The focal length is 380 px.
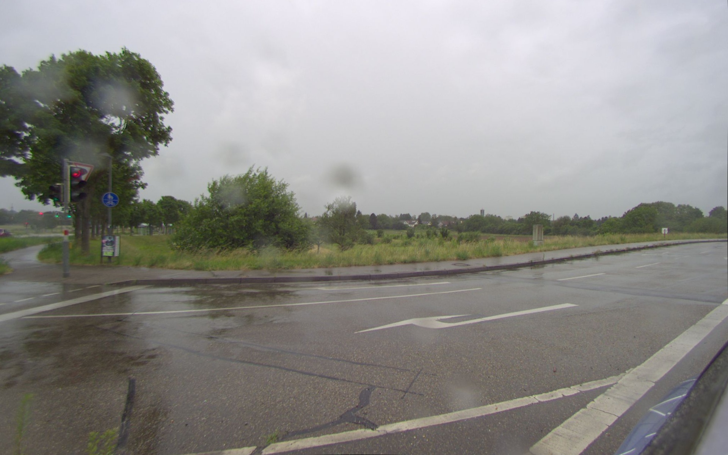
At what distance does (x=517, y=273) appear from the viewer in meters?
12.7

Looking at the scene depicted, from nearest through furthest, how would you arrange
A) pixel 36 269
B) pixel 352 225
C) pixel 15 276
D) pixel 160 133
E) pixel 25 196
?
pixel 15 276, pixel 36 269, pixel 160 133, pixel 25 196, pixel 352 225

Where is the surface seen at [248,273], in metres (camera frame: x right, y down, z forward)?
(-3.53, 1.55, 11.94)

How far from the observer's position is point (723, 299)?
24.5 feet

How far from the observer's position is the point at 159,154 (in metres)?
20.8

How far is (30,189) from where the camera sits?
22.4m

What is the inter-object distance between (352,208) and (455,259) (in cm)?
3402

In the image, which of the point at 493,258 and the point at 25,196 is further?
the point at 25,196

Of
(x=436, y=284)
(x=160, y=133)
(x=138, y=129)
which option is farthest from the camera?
(x=160, y=133)

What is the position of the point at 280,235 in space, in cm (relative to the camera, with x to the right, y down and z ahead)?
(-454, 67, 2168)

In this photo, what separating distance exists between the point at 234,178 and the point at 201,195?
9.54ft

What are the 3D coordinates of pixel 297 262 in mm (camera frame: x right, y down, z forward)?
(-2311, 1412, 14140)

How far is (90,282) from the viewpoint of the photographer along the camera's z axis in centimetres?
1130

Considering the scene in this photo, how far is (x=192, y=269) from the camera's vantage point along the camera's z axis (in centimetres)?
1324

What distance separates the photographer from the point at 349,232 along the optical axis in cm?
5177

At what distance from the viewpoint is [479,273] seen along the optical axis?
1362 centimetres

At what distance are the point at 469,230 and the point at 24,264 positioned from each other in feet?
215

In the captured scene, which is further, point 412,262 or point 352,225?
point 352,225

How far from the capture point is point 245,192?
22.2 meters

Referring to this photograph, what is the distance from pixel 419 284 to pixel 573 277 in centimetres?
482

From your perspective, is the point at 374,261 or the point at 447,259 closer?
the point at 374,261

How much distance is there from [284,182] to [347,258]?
1121 cm

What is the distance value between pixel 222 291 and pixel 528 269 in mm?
10806
